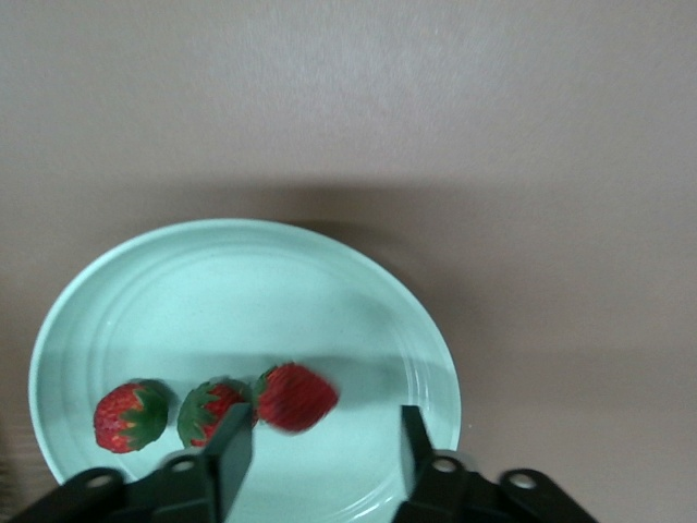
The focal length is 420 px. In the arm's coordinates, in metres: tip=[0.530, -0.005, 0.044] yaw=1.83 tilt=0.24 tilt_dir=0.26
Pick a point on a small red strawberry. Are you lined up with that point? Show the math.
Small red strawberry: pixel (294, 397)
Spot straight below the gripper: (329, 382)
Error right in the image ≈ -0.014 m
Error up in the image ≈ -0.001 m
Image right, in the arm's axes = (cos(yaw), sin(yaw)) = (cos(1.83), sin(1.83)) = (-0.256, 0.967)
Image up, in the arm's axes = (-sin(yaw), cos(yaw)) = (-0.967, -0.256)
Move = error right × image right + error up × image up = -0.014 × (-0.256, 0.967) + (-0.001) × (-0.967, -0.256) = (0.005, -0.013) m
Goal = tip + move = (0.530, -0.005) + (0.005, -0.013) = (0.535, -0.018) m
Length of the move = √(0.005² + (-0.013)²) = 0.014 m
Lined up (within 0.02 m)? 0.014 < 0.02, so yes
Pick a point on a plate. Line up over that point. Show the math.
Plate: pixel (194, 302)
Spot straight below the gripper: (329, 382)
Error right in the image ≈ -0.064 m
Error up in the image ≈ 0.032 m
Image right, in the arm's axes = (cos(yaw), sin(yaw)) = (cos(1.83), sin(1.83)) = (-0.256, 0.967)
Image up, in the arm's axes = (-sin(yaw), cos(yaw)) = (-0.967, -0.256)
Move = error right × image right + error up × image up = -0.064 × (-0.256, 0.967) + 0.032 × (-0.967, -0.256) = (-0.015, -0.070) m
Goal = tip + move = (0.530, -0.005) + (-0.015, -0.070) = (0.515, -0.075) m
Length of the move = √((-0.015)² + (-0.070)²) = 0.072 m
Lined up already (within 0.02 m)? 0.072 ≥ 0.02, so no
